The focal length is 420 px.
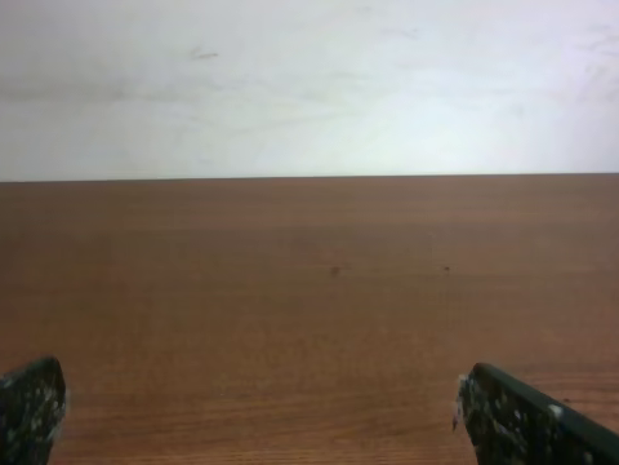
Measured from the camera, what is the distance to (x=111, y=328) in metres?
0.337

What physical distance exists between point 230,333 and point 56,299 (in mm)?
169

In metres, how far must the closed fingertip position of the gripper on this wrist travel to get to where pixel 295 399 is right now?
0.214

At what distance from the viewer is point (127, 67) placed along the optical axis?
0.525 meters

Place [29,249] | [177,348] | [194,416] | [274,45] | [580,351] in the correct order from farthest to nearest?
[274,45]
[29,249]
[580,351]
[177,348]
[194,416]

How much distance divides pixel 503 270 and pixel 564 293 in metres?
0.056

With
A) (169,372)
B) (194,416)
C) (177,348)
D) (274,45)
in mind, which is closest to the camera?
(194,416)

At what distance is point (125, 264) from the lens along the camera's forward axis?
41.5cm

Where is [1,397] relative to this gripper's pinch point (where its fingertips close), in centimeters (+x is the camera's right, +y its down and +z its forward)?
(-4.4, -0.5, -2.7)

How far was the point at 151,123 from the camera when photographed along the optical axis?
1.849 feet

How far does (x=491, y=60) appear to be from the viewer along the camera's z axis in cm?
58.9

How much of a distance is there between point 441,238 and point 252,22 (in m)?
0.353

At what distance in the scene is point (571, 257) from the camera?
0.476 m

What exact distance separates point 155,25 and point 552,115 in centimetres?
56.9

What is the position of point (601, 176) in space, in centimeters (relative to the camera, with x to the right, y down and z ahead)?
(45.3, -8.7, 68.8)

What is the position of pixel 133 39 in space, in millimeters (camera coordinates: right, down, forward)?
(-223, -245, 512)

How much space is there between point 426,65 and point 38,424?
23.75 inches

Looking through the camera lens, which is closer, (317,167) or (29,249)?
(29,249)

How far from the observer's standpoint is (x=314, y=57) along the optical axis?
0.554 meters

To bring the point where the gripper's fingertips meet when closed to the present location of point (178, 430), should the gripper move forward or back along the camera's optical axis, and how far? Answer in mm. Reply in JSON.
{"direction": "forward", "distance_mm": 169}

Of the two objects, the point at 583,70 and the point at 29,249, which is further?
the point at 583,70

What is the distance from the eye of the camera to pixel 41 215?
49.1cm

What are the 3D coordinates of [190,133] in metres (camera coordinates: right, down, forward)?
(-0.169, -0.139, 0.578)

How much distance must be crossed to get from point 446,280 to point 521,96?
13.79 inches

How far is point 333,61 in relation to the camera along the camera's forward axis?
0.560 metres

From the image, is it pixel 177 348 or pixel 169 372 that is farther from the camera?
pixel 177 348

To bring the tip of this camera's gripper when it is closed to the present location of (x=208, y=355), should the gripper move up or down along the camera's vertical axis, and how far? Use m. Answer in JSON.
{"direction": "down", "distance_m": 0.062}
